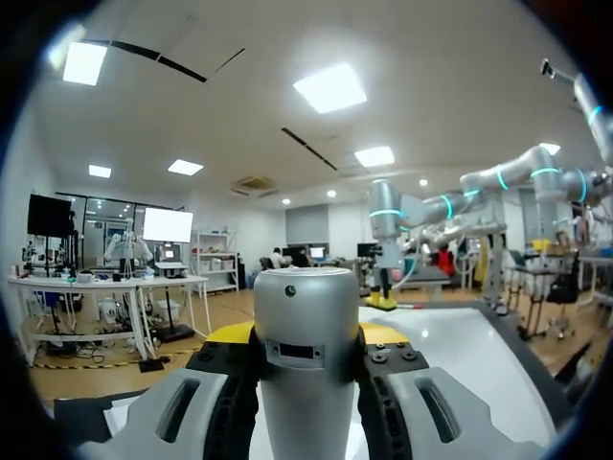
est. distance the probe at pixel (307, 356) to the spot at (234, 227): 568cm.
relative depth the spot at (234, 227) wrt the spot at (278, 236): -106cm.
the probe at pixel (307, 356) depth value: 7cm.
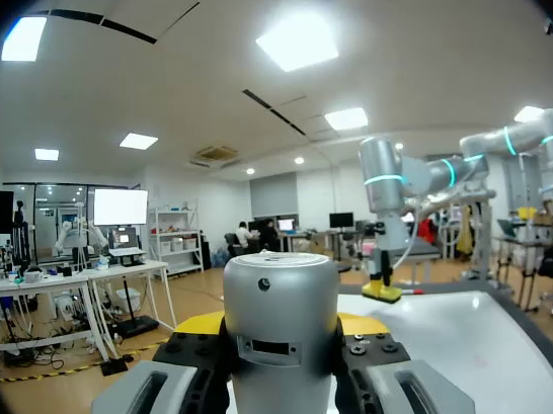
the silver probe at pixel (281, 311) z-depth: 7cm.
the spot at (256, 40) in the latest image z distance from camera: 145cm.
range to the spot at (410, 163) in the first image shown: 343cm.
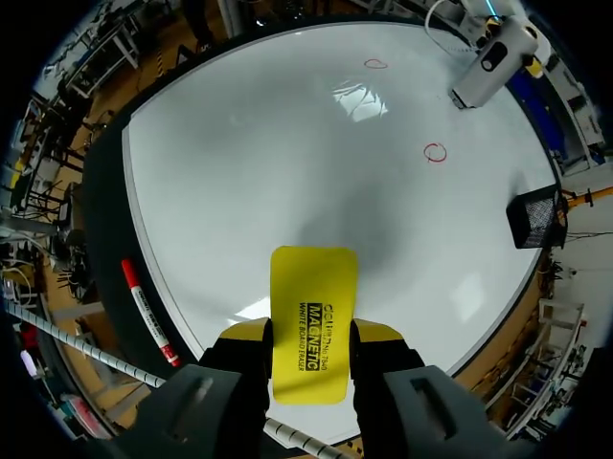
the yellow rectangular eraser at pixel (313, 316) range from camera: 10cm.
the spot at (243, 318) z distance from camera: 17cm.
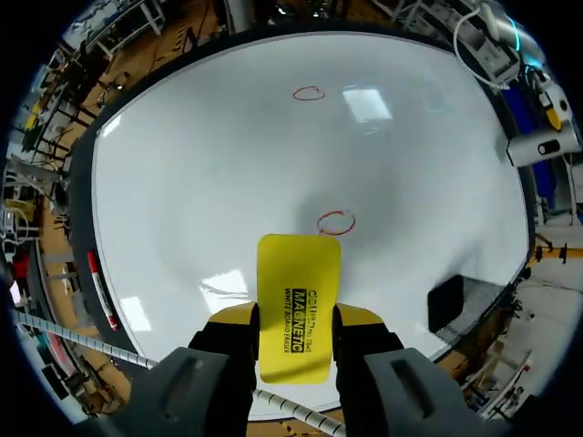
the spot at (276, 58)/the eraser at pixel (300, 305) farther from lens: The spot at (276, 58).
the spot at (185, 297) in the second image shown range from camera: 290cm.
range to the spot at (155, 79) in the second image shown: 178cm.
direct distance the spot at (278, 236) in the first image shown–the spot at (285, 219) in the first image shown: 60cm.
